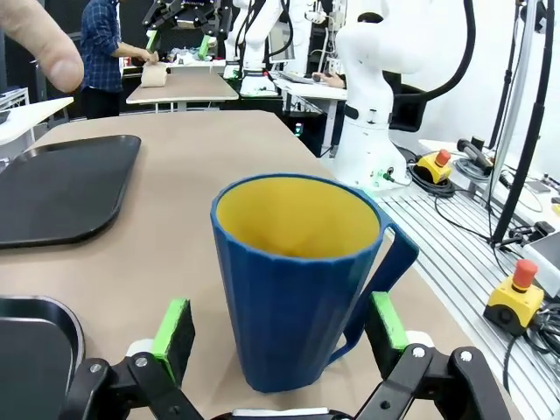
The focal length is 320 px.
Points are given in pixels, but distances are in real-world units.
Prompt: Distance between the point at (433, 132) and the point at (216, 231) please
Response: Roughly 3207 mm.

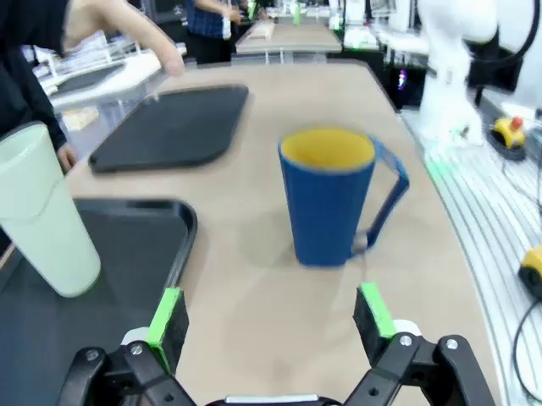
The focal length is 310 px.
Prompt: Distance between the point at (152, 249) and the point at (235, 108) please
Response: Roughly 376 mm.

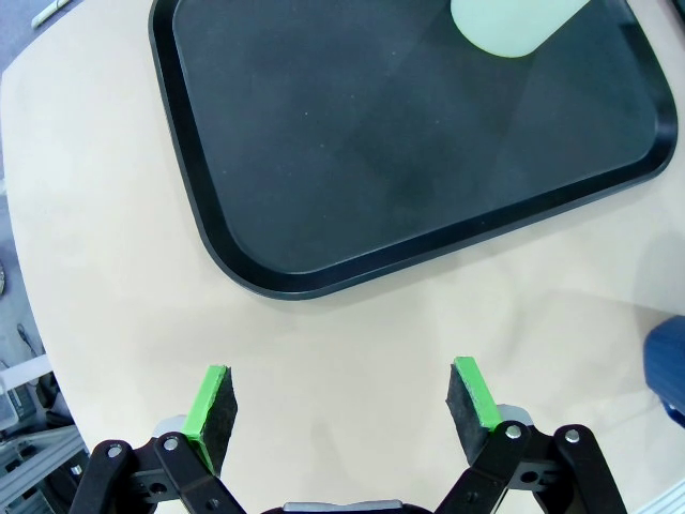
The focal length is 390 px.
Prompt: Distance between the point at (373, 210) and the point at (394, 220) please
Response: Roughly 14 mm.

